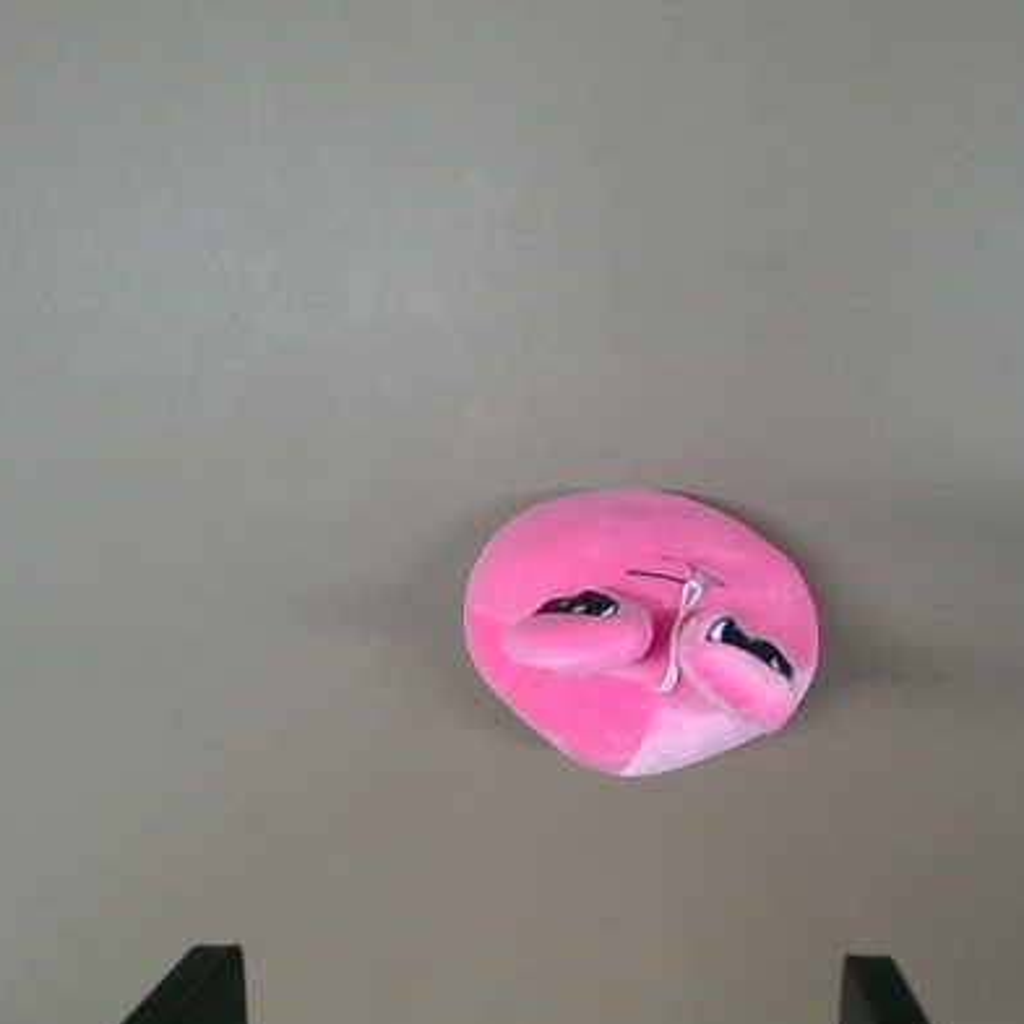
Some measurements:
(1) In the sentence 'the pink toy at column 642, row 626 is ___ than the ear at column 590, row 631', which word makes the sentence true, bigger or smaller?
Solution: bigger
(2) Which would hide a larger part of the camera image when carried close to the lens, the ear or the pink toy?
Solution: the pink toy
